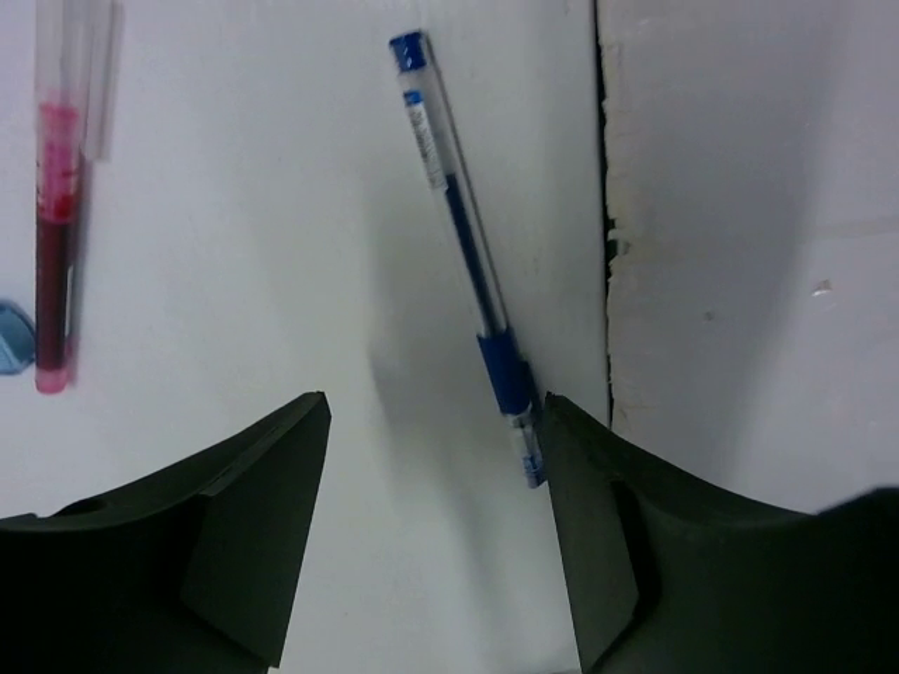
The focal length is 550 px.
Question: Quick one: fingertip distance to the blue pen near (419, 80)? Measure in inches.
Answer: Straight-line range from the fingertips to the blue pen near (419, 80): 3.3 in.

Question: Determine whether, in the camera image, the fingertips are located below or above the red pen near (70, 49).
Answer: The fingertips appear below the red pen near (70, 49) in the camera image.

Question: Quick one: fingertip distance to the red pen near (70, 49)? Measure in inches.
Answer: Straight-line range from the fingertips to the red pen near (70, 49): 5.2 in.

